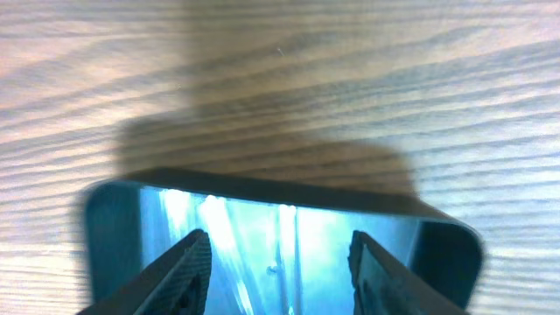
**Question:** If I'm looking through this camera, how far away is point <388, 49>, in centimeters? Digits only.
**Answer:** 14.2

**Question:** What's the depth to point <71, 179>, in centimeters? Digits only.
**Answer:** 16.8

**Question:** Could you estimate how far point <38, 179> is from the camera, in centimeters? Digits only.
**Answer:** 16.9

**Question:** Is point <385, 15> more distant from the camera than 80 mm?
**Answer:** yep

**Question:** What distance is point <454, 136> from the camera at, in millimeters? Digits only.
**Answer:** 152

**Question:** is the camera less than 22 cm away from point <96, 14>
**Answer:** yep

